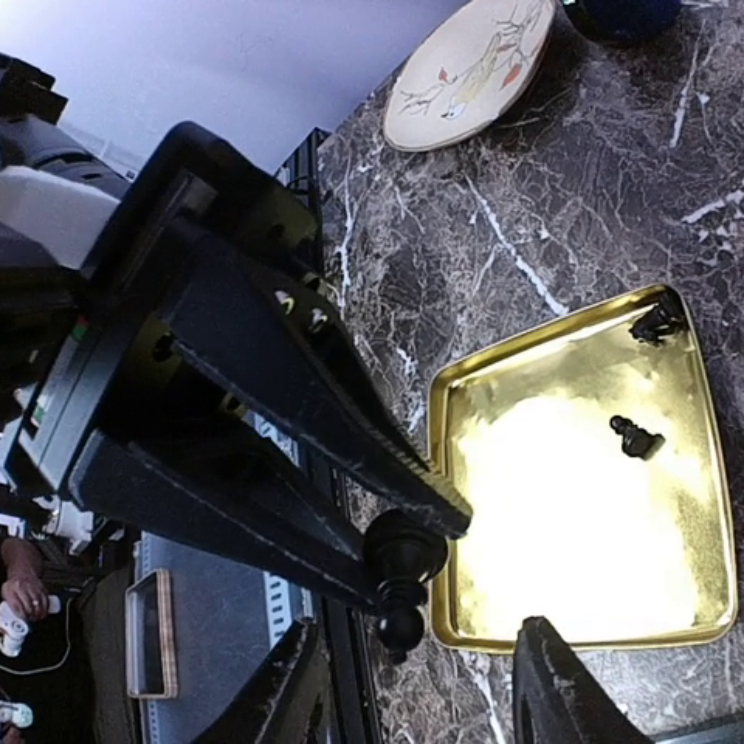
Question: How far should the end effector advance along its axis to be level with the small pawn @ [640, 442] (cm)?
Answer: 14.2 cm from the fingertips.

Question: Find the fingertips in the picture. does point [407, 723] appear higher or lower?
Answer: In the picture, point [407, 723] appears lower than the fingertips.

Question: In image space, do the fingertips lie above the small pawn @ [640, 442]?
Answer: No.

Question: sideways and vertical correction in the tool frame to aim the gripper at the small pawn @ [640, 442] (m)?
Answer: Go 0.107 m right and 0.047 m down.

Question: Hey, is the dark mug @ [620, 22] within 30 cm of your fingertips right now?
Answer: No

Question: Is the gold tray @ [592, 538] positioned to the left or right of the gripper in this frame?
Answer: Easy: right.

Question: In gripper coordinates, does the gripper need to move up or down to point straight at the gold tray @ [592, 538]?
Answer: It's down.

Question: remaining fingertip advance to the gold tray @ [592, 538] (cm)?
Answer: 12.8 cm ahead.

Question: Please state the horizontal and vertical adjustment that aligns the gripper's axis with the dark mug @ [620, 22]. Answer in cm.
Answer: You'd move 13.6 cm right and 17.7 cm up.

